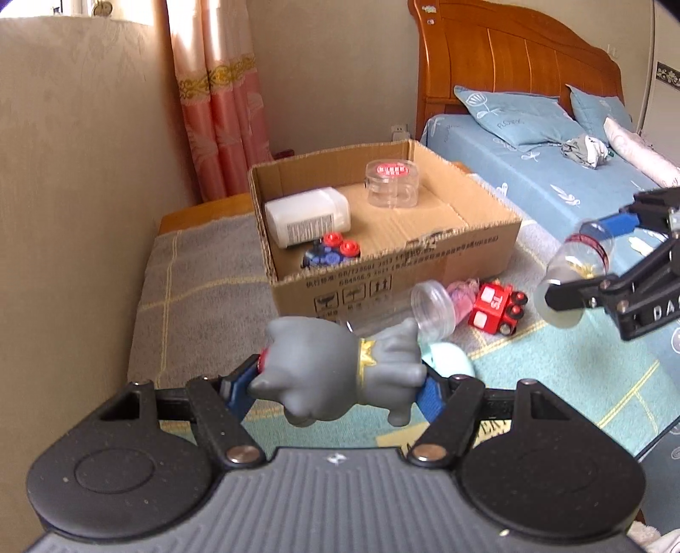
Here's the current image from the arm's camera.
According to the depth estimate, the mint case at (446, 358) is 24.1 centimeters from the camera.
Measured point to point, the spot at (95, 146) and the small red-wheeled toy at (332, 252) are 31.2 centimeters apart.
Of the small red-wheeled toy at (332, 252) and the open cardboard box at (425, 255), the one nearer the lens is the open cardboard box.
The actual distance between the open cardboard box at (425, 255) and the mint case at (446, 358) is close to 8.8 centimeters.
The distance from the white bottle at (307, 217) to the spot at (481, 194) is 20.1 centimeters.
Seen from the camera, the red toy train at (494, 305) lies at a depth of 26.9 centimeters.
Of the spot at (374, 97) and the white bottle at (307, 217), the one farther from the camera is the spot at (374, 97).
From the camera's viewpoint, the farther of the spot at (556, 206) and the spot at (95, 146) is the spot at (556, 206).
